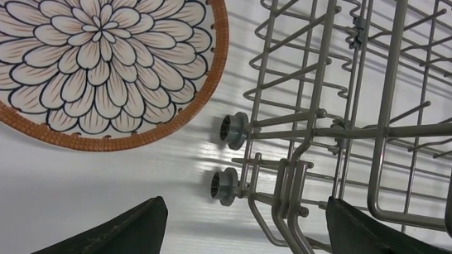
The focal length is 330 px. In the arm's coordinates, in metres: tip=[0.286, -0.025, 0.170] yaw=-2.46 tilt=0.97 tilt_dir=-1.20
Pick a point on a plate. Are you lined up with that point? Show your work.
Plate: at (109, 56)
Where the gripper would land if lowered vertically: (177, 191)
Offset right in the image ≈ -0.058 m
Offset up in the image ≈ 0.116 m
Image right, in the arm's axes = (cos(yaw), sin(yaw)) = (cos(-2.46), sin(-2.46)) = (-0.777, -0.630)
Image up, in the arm's axes = (-sin(yaw), cos(yaw)) = (0.630, -0.777)
Move = offset right · image right + offset up · image up = -0.058 · (-0.777, -0.630) + 0.116 · (0.630, -0.777) = (0.118, -0.054) m
Target = tip + move = (0.286, -0.025) + (0.118, -0.054) = (0.404, -0.079) m
Distance to move = √(0.118² + (-0.054)²) = 0.130 m
Lined up (within 0.02 m)? 0.130 ≥ 0.02, so no
